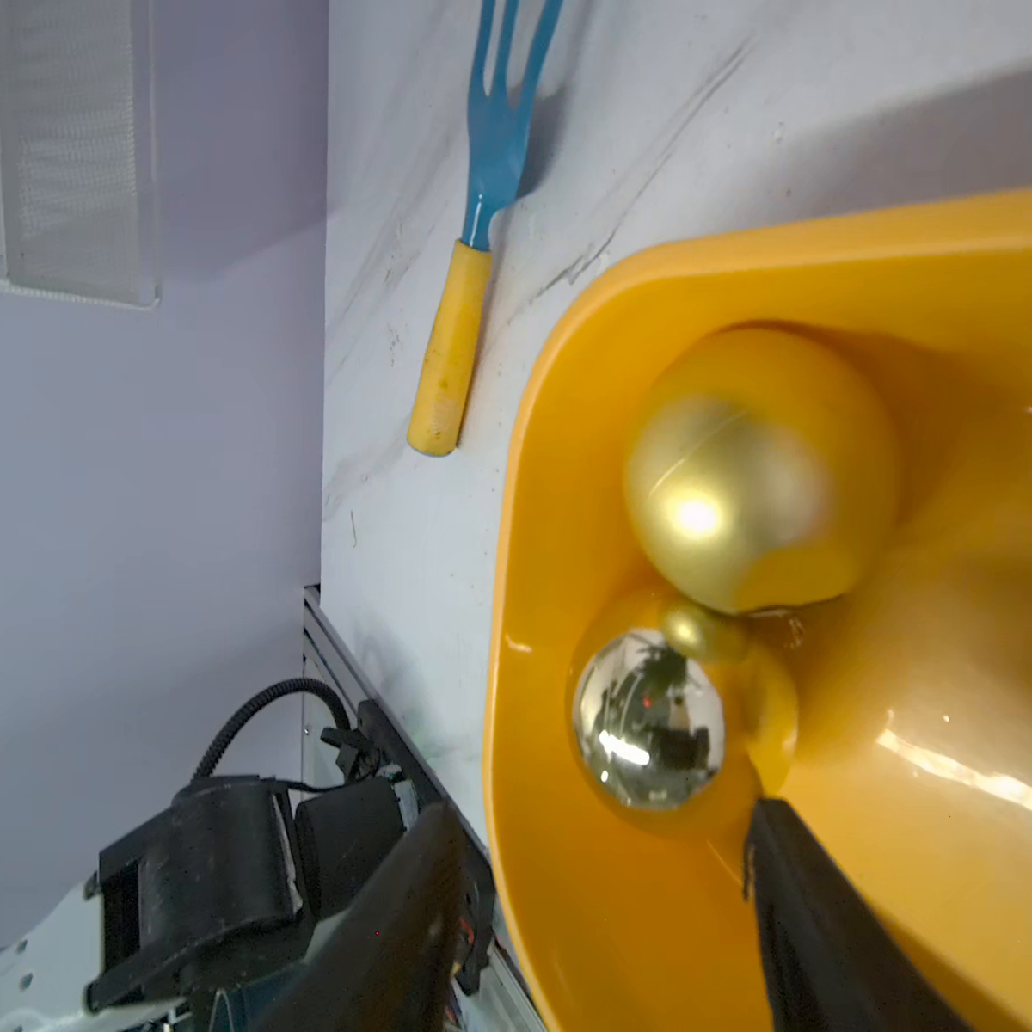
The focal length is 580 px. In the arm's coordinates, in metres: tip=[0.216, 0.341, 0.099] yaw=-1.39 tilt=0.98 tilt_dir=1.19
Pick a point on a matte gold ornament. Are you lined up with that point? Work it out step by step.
Matte gold ornament: at (750, 473)
Where the gripper would land, going straight down: (855, 726)
Error right in the image ≈ 0.004 m
Error up in the image ≈ 0.057 m
Image right, in the arm's axes = (cos(yaw), sin(yaw)) = (cos(-1.39), sin(-1.39)) = (0.180, -0.984)
Image up, in the arm's axes = (-sin(yaw), cos(yaw)) = (0.984, 0.180)
Move = error right × image right + error up × image up = 0.004 × (0.180, -0.984) + 0.057 × (0.984, 0.180) = (0.057, 0.006) m
Goal = tip + move = (0.216, 0.341) + (0.057, 0.006) = (0.273, 0.347) m
Length of the move = √(0.057² + 0.006²) = 0.057 m
Lined up (within 0.02 m)? 0.057 ≥ 0.02, so no
